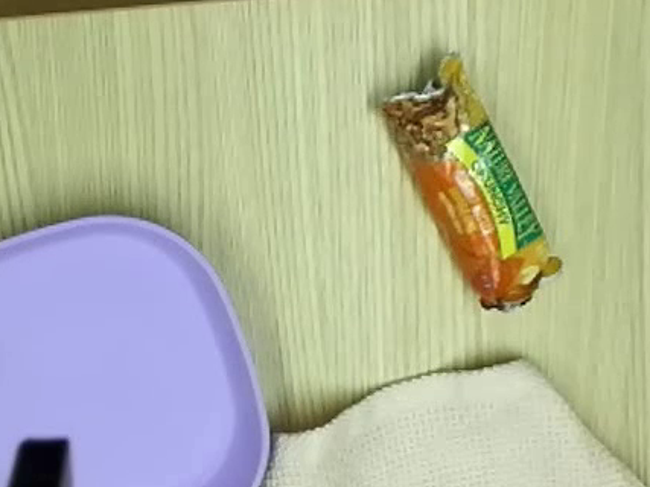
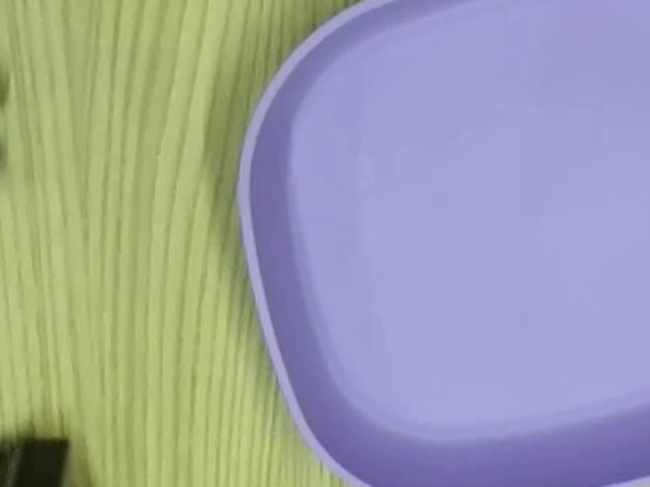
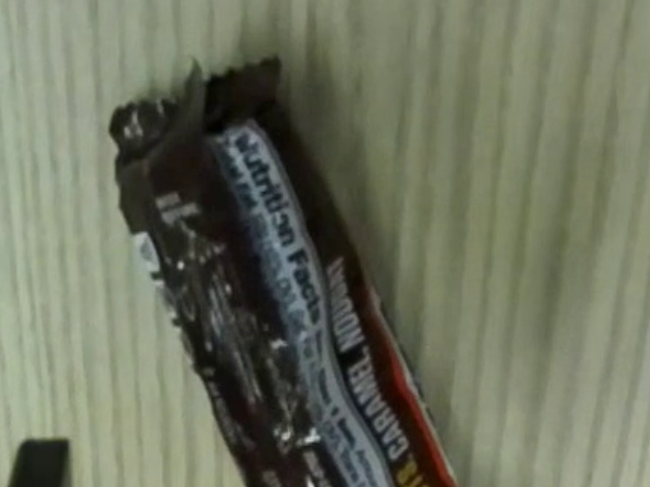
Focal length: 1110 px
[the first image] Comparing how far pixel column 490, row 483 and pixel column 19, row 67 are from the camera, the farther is pixel column 490, row 483.
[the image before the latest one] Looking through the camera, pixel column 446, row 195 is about 392 mm away.
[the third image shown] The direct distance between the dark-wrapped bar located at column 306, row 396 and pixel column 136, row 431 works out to 49 mm.
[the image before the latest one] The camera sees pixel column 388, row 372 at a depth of 410 mm.
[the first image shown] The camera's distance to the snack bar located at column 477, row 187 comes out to 552 mm.
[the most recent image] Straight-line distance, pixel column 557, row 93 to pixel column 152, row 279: 77 mm.
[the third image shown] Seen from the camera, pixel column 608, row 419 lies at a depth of 209 mm.
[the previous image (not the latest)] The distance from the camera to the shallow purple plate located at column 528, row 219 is 396 mm.
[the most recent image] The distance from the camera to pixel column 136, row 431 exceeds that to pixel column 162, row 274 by 30 mm.
